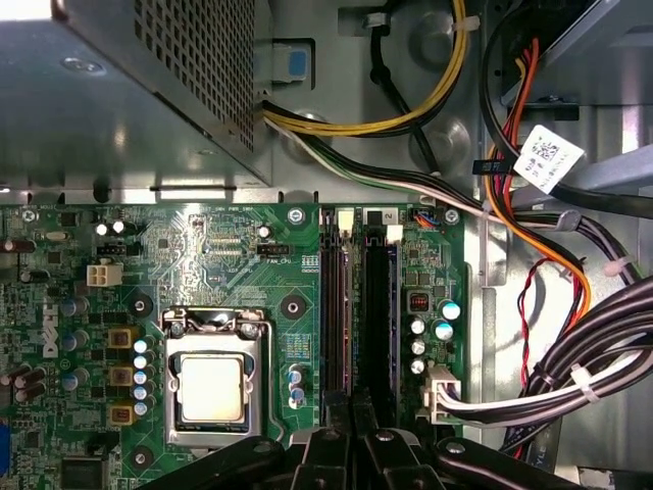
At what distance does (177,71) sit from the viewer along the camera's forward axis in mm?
89

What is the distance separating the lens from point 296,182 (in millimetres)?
201

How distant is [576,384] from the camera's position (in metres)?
0.12

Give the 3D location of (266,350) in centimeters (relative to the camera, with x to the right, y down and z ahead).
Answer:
(-2.7, 4.8, 19.1)

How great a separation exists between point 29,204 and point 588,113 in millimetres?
277

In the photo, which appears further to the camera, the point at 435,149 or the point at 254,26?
the point at 435,149

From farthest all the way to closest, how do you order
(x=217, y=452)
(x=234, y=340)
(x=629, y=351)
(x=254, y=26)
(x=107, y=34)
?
1. (x=234, y=340)
2. (x=254, y=26)
3. (x=629, y=351)
4. (x=217, y=452)
5. (x=107, y=34)

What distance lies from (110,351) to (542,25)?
0.23 meters

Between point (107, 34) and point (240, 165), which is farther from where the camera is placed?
point (240, 165)

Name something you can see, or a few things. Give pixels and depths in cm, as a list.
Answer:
- socket [209,388]: 18.8 cm

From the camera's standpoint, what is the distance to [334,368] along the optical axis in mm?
177

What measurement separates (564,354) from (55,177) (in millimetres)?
207

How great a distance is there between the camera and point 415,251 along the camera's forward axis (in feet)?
0.62

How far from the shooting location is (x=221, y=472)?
91mm

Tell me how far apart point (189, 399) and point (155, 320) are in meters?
0.04

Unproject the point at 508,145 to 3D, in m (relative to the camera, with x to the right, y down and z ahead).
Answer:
(0.056, -0.031, 0.122)

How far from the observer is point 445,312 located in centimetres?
18.1

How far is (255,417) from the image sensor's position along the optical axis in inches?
7.37
